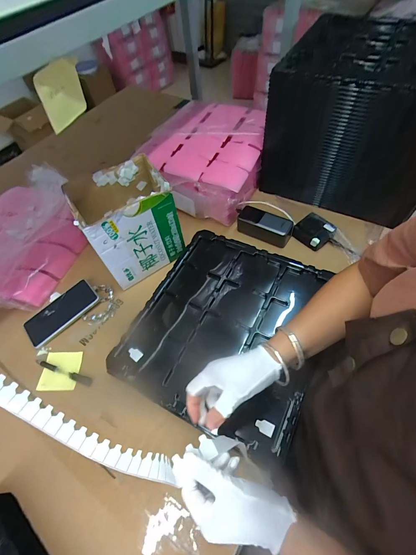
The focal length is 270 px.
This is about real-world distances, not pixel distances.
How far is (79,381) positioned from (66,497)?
18.0 cm

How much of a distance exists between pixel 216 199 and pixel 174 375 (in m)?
0.419

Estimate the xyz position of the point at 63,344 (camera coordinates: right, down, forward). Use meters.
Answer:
(-0.311, 0.144, 0.591)

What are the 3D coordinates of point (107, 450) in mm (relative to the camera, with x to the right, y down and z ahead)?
(-151, 261, 411)

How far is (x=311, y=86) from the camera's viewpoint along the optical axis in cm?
54.6

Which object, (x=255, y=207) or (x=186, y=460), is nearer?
(x=186, y=460)

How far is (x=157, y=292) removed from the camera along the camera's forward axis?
0.581 meters

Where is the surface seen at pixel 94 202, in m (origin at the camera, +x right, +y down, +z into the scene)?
(-0.255, -0.169, 0.618)

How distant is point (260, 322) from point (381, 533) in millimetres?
328

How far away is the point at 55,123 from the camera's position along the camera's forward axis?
377 millimetres

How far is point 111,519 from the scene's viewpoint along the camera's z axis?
0.425 metres

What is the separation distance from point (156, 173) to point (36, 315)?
419mm

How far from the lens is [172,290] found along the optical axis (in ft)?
2.436

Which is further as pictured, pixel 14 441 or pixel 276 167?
pixel 276 167

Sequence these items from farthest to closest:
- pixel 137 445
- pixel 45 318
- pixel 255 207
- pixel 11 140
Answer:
pixel 11 140 > pixel 255 207 > pixel 45 318 > pixel 137 445

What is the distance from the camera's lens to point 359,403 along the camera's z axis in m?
0.281

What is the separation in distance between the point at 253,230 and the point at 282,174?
0.195 m

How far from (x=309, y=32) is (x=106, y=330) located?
82.1cm

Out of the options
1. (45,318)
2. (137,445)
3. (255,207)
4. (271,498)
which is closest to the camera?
(271,498)

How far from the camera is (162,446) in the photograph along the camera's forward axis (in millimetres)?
469

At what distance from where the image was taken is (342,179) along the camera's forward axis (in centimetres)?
66.4

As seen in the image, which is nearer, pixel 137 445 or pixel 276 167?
pixel 137 445

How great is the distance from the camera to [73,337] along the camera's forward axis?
0.597m
